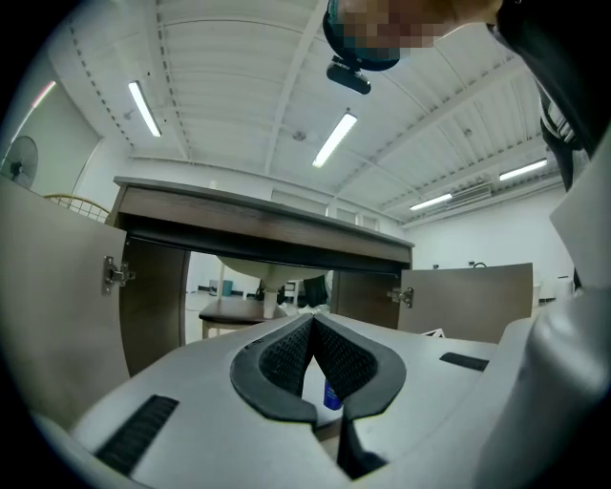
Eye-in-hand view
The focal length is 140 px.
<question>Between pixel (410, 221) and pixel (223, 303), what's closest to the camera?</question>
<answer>Pixel (223, 303)</answer>
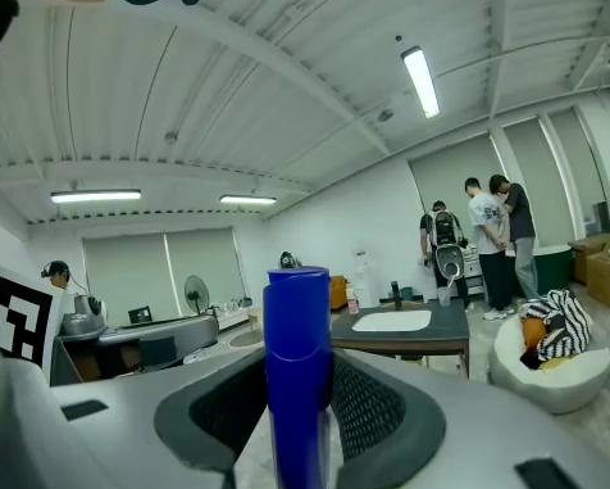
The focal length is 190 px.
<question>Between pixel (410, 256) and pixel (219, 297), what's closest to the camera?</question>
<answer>Pixel (410, 256)</answer>
